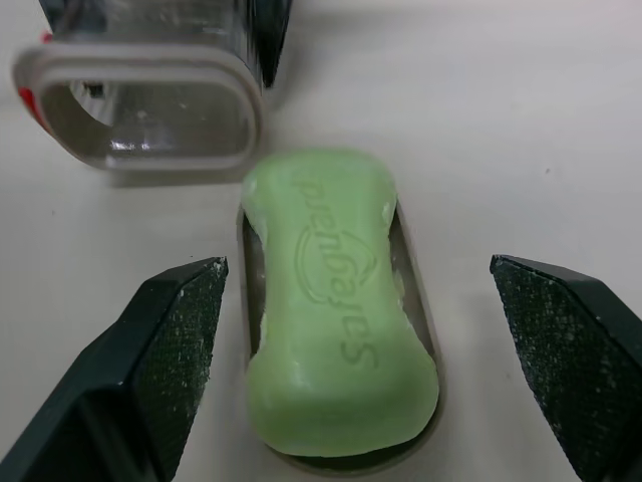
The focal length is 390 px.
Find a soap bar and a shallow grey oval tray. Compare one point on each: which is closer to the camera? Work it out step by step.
Soap bar: pixel (336, 342), depth ≈ 8.9 cm
Shallow grey oval tray: pixel (410, 264), depth ≈ 12.1 cm
Depths: 8.9 < 12.1
Answer: soap bar
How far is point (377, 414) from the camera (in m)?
0.08
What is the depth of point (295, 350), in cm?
8.8
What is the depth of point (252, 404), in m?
0.09
